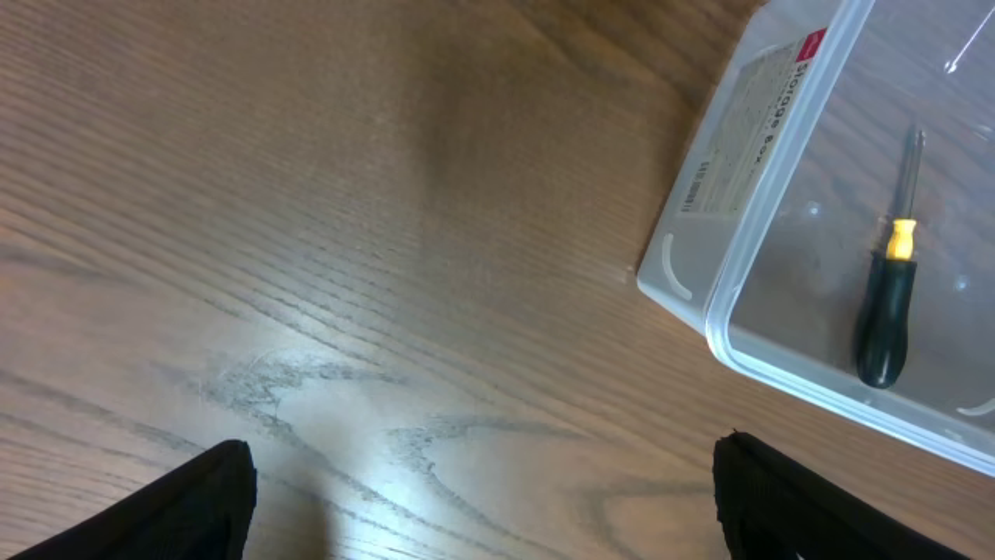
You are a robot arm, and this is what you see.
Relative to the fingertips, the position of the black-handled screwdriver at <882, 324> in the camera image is higher.
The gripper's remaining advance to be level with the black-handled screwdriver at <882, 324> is 183 mm.
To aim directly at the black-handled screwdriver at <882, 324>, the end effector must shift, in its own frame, down.
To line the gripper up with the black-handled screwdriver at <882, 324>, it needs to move 223 mm right.
